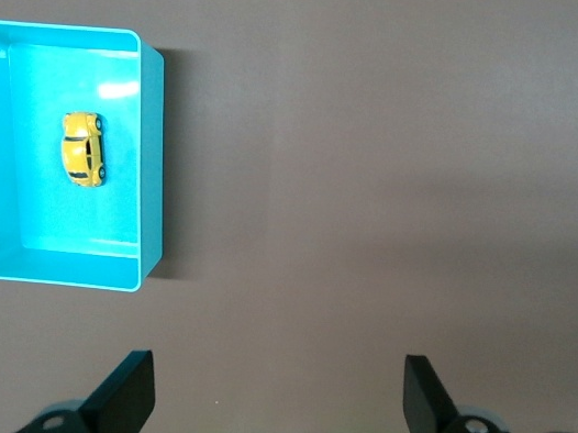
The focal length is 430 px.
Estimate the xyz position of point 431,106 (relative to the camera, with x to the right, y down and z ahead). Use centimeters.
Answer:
(19.7, -15.3, 58.0)

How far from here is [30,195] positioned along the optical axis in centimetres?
65.5

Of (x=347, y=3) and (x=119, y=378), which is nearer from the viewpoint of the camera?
(x=119, y=378)

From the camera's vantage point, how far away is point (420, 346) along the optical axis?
0.655m

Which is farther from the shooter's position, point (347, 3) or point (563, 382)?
point (563, 382)

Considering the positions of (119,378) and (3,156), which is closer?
(119,378)

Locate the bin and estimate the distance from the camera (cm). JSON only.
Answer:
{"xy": [152, 159], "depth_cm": 57.8}

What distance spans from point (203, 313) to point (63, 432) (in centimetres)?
58.3

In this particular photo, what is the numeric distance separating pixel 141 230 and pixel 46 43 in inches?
11.67

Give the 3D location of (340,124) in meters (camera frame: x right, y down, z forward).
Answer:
(0.072, -0.128, 0.595)

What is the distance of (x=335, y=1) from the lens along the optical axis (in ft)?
1.842

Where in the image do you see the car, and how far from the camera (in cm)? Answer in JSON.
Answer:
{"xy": [84, 150], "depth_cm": 59.5}

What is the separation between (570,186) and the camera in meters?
0.587

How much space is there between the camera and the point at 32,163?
645 mm

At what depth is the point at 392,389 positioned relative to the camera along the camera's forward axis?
674 millimetres

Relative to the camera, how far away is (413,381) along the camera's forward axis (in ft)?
0.444

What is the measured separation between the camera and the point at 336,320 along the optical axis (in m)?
0.657

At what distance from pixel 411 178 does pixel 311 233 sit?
0.165 meters

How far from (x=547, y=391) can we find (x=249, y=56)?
2.249 ft
